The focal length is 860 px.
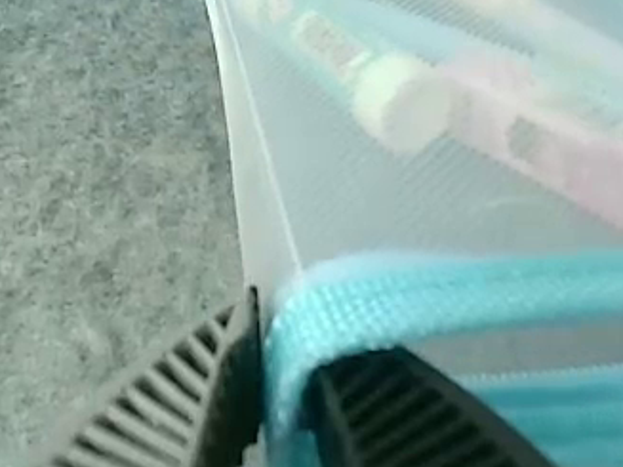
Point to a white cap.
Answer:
(406, 105)

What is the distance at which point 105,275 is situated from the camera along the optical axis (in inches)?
8.82

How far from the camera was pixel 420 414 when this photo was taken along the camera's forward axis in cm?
10.3

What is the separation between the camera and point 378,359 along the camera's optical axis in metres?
0.114

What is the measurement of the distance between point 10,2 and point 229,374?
0.715 feet

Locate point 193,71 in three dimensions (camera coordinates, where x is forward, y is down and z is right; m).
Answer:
(0.260, -0.049, -0.036)

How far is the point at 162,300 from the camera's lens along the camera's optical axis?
218 mm

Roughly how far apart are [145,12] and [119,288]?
102 mm

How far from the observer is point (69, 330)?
0.710 feet

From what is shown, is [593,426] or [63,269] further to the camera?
[63,269]

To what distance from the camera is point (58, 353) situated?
0.214m

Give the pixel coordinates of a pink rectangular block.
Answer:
[578,142]

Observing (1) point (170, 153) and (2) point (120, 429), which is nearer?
(2) point (120, 429)

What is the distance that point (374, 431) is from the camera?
10.1 cm

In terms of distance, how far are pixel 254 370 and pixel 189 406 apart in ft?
0.067

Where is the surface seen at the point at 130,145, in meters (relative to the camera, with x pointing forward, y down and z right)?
(0.247, -0.025, -0.051)

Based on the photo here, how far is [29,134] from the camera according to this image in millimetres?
254

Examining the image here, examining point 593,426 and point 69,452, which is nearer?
point 69,452

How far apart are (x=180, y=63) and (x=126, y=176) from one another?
4.3 cm
